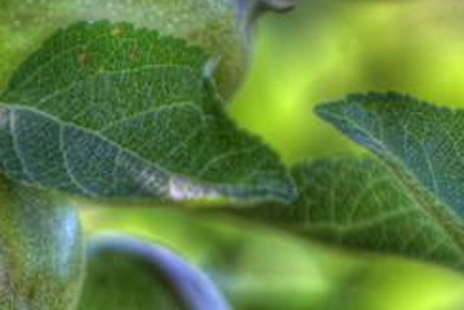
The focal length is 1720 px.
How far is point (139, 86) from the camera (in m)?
0.243
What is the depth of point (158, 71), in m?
0.243
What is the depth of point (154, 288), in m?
0.297
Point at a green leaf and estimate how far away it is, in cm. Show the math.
Pixel: (128, 124)
Edges: (2, 94), (284, 166)
Apparent span = sqrt((284 - 2)**2 + (166 - 94)**2) = 291 px
Real span ~ 4.1 cm
Distance = focal length * real span / apparent span = 1720 * 4.1 / 291 = 24.2 cm
